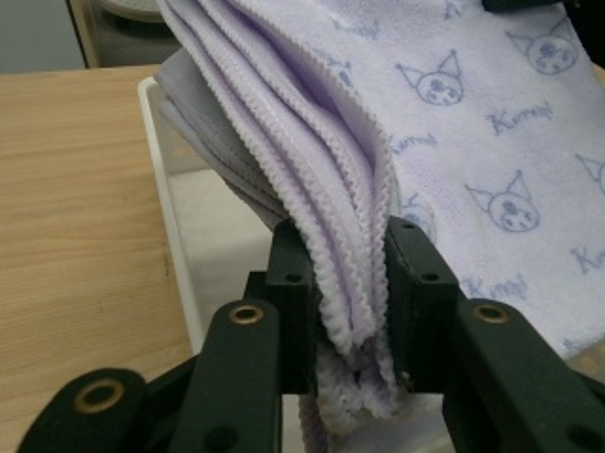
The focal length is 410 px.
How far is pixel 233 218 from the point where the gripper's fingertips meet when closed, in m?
0.212

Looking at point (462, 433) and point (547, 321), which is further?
point (547, 321)

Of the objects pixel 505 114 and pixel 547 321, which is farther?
pixel 505 114

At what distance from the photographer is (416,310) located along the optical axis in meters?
0.076

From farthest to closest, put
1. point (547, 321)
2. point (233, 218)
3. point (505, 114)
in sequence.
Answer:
point (233, 218)
point (505, 114)
point (547, 321)

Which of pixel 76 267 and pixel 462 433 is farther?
pixel 76 267

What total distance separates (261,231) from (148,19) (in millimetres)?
1702

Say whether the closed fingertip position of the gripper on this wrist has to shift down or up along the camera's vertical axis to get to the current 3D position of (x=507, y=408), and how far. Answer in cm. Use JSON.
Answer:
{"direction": "down", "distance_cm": 1.7}

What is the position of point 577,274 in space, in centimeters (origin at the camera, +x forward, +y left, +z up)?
(13.1, -8.9, -1.6)

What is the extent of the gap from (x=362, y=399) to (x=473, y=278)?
54mm

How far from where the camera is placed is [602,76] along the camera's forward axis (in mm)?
580

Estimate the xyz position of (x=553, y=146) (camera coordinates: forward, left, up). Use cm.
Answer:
(16.0, -9.9, 3.2)

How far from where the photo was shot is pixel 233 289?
0.272m

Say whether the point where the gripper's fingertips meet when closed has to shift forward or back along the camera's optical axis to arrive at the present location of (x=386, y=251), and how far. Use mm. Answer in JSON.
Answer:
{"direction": "back", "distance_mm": 22}

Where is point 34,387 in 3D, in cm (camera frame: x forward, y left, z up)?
(21.9, 14.5, -8.7)

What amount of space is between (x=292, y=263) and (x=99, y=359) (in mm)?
203

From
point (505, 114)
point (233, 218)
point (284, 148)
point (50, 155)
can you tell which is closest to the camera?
point (284, 148)

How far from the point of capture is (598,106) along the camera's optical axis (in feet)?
0.551

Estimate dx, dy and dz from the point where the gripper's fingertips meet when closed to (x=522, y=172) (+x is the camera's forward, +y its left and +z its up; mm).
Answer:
(33, -68, 26)

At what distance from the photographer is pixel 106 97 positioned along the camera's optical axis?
404 millimetres

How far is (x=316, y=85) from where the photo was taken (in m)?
0.106

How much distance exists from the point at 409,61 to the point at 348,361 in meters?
0.129

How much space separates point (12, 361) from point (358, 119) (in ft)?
0.782

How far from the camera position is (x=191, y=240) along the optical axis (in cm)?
29.5

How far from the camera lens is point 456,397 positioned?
7.3cm

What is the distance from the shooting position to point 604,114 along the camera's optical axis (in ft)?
0.548

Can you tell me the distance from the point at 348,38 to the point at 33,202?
10.51 inches
